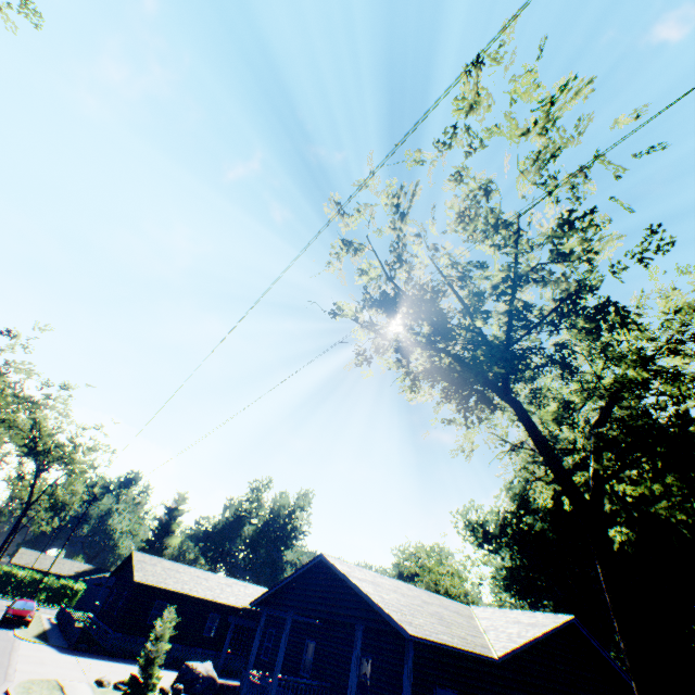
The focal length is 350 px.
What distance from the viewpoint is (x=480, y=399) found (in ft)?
39.7

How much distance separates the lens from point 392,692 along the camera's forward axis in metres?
15.6

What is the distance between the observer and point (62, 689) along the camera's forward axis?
15141 millimetres

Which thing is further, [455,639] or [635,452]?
[455,639]

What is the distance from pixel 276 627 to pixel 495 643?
16.9 meters

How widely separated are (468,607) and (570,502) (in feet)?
46.9

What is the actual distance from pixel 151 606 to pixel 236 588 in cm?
890

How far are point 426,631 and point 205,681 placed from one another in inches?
697

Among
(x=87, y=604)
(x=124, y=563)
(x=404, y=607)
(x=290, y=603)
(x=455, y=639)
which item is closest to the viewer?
(x=455, y=639)

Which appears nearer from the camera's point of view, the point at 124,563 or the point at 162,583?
the point at 162,583

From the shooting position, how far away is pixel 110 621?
29.5 metres

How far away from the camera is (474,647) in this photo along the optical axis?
12070 millimetres

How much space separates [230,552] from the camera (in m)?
78.3

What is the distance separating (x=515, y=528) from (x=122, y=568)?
39498 mm

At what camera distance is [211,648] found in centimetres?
3052

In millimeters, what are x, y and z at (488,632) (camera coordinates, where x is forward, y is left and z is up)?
(14844, -6007, -12177)

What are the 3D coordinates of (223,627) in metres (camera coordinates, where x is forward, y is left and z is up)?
(31.69, 11.34, -25.50)

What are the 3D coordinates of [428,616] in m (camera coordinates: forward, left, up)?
(13.39, -3.12, -10.36)

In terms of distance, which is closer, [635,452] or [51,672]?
[635,452]

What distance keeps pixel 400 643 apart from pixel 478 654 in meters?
6.23

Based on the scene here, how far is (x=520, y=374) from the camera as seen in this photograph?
1352 cm

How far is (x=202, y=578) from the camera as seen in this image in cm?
3456

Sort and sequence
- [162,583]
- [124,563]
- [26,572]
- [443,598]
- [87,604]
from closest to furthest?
[443,598], [162,583], [124,563], [26,572], [87,604]
